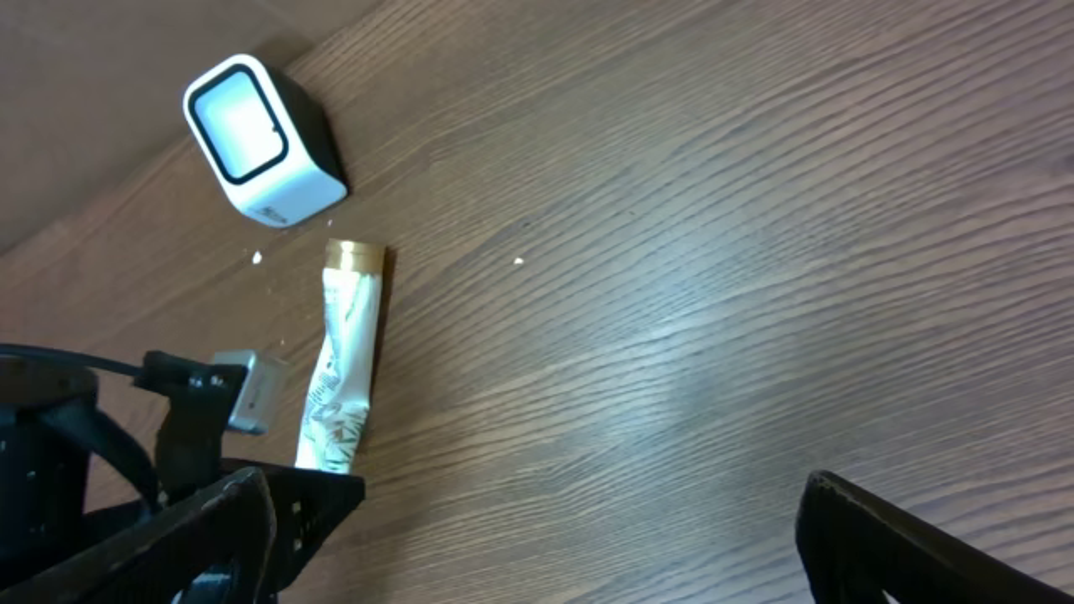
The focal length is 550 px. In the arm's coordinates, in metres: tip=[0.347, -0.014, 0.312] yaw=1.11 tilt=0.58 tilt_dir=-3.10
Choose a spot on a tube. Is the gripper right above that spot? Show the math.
Tube: pixel (341, 378)
Where the gripper would land: (665, 377)
Offset right in the picture ≈ -0.262 m
Offset up in the picture ≈ -0.006 m
Picture right, in the arm's axes = (cos(yaw), sin(yaw)) = (cos(1.11), sin(1.11)) = (0.445, 0.896)
Picture up, in the arm's axes = (-sin(yaw), cos(yaw)) = (-0.896, 0.445)
Move = offset right × picture right + offset up × picture up = -0.262 × (0.445, 0.896) + (-0.006) × (-0.896, 0.445) = (-0.111, -0.237) m
New position = tip + move = (0.347, -0.014) + (-0.111, -0.237) = (0.236, -0.251) m
Distance to move = √((-0.111)² + (-0.237)²) = 0.262 m
Lined up (within 0.02 m)? 0.262 ≥ 0.02, so no
